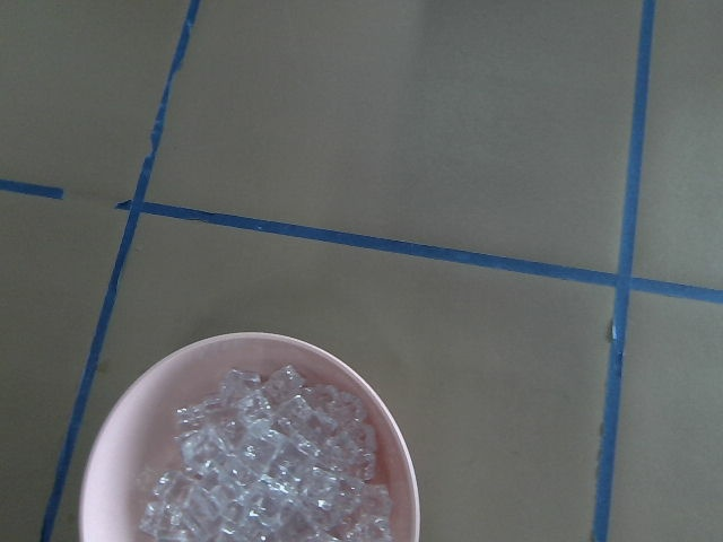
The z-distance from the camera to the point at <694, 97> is 42 centimetres.
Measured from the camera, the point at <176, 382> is 35 centimetres away.
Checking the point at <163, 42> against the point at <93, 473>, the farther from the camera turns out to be the point at <163, 42>.
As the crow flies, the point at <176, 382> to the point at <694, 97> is 46 centimetres.
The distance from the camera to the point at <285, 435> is 36 centimetres.
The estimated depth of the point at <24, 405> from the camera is 43 centimetres.
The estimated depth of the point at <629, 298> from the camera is 40 centimetres.
